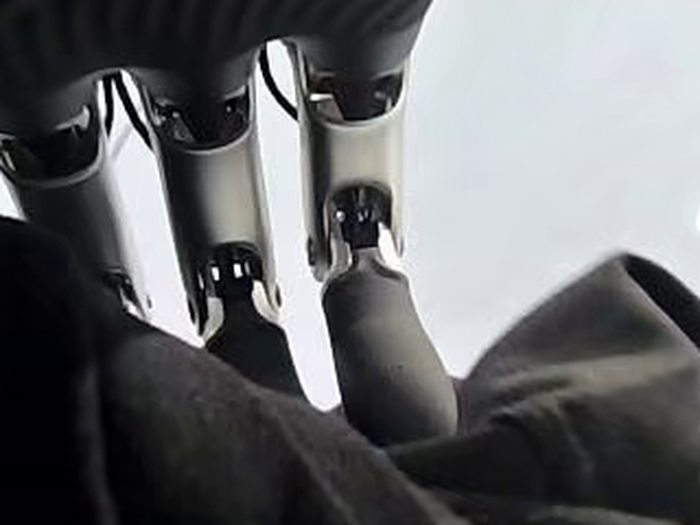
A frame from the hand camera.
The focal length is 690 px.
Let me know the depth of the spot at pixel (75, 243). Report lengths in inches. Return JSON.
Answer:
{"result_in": 5}
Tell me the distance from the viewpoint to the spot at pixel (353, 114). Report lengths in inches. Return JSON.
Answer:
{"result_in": 5}
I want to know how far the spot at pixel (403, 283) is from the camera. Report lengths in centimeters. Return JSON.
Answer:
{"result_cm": 12}
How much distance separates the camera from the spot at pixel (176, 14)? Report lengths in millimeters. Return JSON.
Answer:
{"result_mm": 81}
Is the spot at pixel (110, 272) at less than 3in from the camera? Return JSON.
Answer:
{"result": false}
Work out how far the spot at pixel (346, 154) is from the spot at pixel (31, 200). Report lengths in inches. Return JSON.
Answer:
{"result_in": 2}
